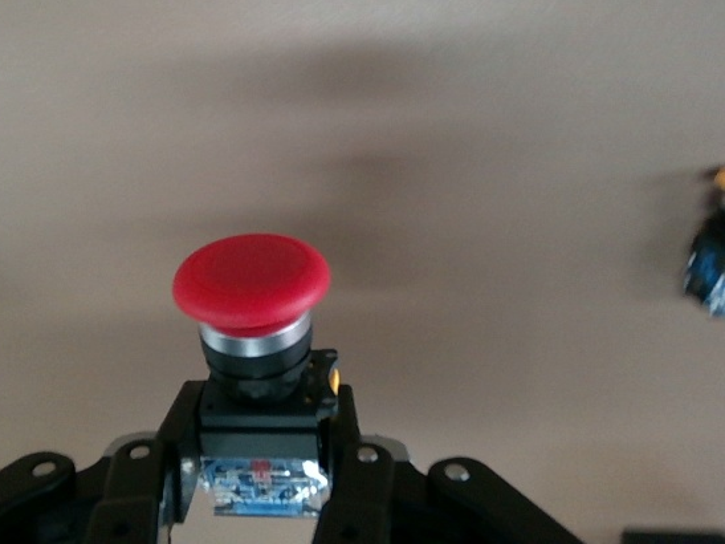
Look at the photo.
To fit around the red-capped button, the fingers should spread 3.8 centimeters.
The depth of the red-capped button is 12.6 centimeters.
